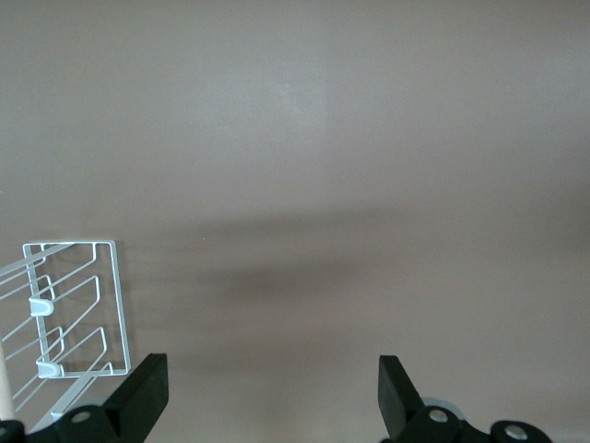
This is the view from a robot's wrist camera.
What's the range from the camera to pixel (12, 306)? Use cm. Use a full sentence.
Looking through the camera, pixel (12, 306) is about 56.7 centimetres away.

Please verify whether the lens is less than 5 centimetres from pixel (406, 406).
No

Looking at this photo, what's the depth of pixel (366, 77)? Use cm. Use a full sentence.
From where the picture was taken, pixel (366, 77) is about 51.4 centimetres away.

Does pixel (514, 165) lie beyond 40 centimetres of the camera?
Yes

